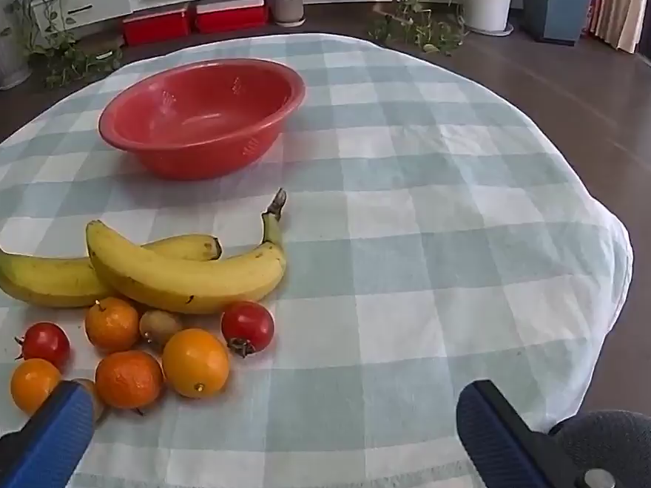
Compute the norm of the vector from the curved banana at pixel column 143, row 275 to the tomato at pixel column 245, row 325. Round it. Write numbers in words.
seven centimetres
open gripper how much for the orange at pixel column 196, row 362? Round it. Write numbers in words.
four centimetres
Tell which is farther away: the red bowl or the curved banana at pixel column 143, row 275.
the red bowl
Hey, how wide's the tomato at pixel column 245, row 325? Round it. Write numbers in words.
three centimetres
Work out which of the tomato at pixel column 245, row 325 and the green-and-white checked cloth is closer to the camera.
the tomato
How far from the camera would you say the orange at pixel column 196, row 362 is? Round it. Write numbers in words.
twenty-four centimetres
